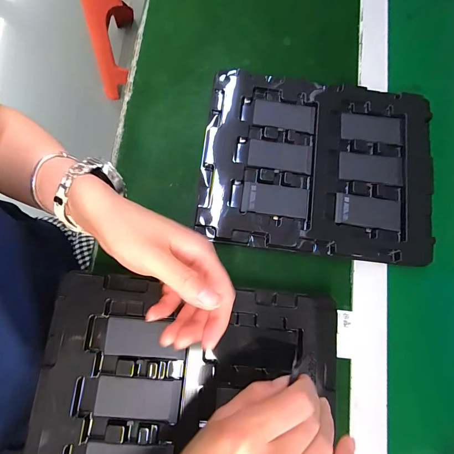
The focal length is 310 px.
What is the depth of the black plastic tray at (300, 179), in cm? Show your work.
Edge pixels: (202, 153), (433, 182)
Physical size ≈ 27.9 cm
Size in pixels = sqrt((433 - 202)^2 + (182 - 153)^2) = 233 px
Depth = focal length * physical size / size in pixels = 310 * 27.9 / 233 = 37.1 cm
